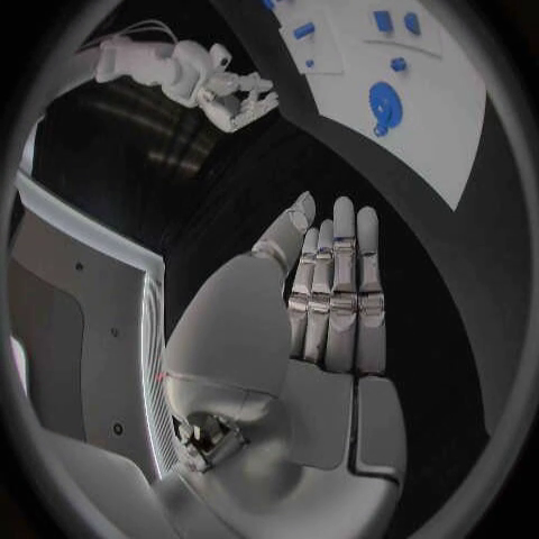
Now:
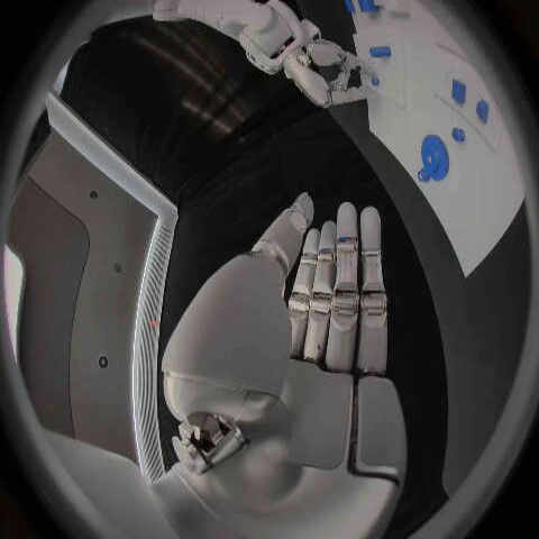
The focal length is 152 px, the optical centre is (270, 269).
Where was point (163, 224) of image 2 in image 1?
[151, 277]
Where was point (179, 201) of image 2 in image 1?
[163, 250]
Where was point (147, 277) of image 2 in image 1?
[145, 335]
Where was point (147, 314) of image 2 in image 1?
[152, 370]
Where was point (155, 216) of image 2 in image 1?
[142, 272]
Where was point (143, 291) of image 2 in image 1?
[143, 349]
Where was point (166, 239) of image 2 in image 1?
[157, 291]
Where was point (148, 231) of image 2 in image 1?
[138, 289]
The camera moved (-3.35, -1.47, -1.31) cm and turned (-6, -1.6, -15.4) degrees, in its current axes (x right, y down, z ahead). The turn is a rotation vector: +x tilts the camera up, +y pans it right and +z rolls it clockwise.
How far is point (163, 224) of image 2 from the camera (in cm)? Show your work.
Same point in image 1: (151, 277)
Lens distortion: too large to triangulate
Depth ≈ 129.1 cm
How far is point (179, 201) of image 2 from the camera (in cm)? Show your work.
Same point in image 1: (163, 250)
Lens distortion: too large to triangulate
Depth ≈ 154.6 cm
